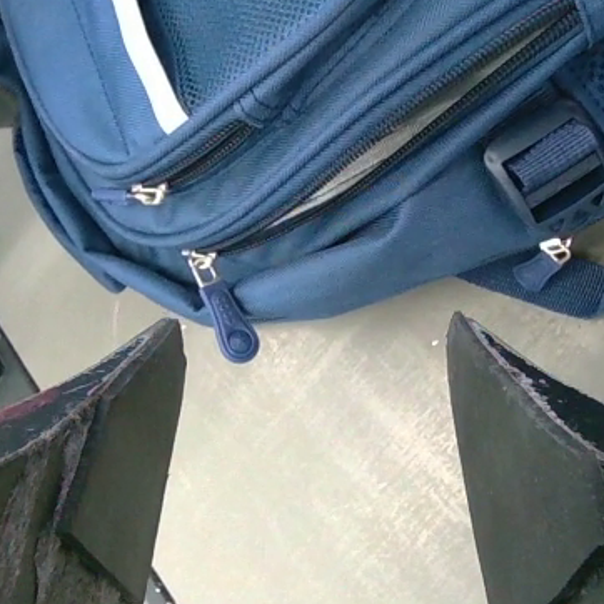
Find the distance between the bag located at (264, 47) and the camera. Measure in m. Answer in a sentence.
Measured from the camera, the bag located at (264, 47) is 0.181 metres away.
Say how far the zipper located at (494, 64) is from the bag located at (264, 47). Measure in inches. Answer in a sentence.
The vector from the zipper located at (494, 64) to the bag located at (264, 47) has a length of 2.5 inches.
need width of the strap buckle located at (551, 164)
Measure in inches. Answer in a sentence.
The physical width of the strap buckle located at (551, 164) comes out to 1.3 inches.
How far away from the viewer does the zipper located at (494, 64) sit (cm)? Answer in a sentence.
From the lens, the zipper located at (494, 64) is about 17.8 centimetres away.
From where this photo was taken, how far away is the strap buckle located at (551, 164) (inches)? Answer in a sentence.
The z-distance from the camera to the strap buckle located at (551, 164) is 7.5 inches.
